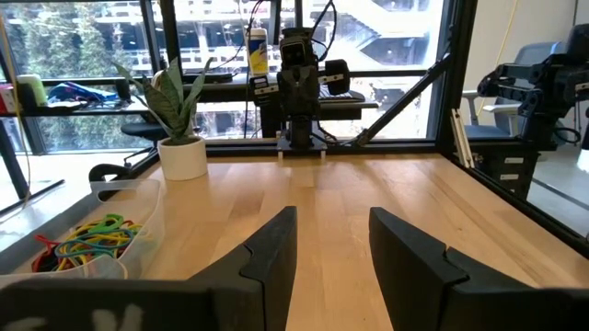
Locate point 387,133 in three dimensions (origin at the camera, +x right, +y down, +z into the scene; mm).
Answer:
(248, -96, 813)

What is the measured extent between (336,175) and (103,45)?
270.7 centimetres

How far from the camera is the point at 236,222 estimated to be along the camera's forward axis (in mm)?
461

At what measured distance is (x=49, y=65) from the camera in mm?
2468

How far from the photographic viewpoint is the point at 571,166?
281.2cm

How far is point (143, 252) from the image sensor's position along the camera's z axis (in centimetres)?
35.1

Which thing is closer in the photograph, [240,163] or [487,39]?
[240,163]

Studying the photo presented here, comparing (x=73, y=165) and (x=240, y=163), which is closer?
(x=240, y=163)

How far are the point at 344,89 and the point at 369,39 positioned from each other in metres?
2.236

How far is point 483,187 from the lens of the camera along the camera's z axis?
556 mm

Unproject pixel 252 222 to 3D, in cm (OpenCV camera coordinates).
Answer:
(-6.8, 8.3, 45.7)

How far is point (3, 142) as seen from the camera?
170.4cm

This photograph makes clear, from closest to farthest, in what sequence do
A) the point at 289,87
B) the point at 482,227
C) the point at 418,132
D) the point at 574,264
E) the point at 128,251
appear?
1. the point at 128,251
2. the point at 574,264
3. the point at 482,227
4. the point at 289,87
5. the point at 418,132

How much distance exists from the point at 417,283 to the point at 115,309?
6.1 centimetres

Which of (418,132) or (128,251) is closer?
(128,251)

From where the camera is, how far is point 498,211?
0.473 metres

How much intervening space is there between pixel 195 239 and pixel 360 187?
0.310 meters

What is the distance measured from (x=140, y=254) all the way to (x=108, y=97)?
1.898 metres

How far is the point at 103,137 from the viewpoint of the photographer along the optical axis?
2605 mm

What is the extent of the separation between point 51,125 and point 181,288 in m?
3.313

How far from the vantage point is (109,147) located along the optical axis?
2.635 m

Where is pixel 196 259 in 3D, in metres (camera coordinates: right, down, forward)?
(-0.127, 0.115, 0.375)

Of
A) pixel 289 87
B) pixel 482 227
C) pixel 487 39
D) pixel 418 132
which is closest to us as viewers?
pixel 482 227
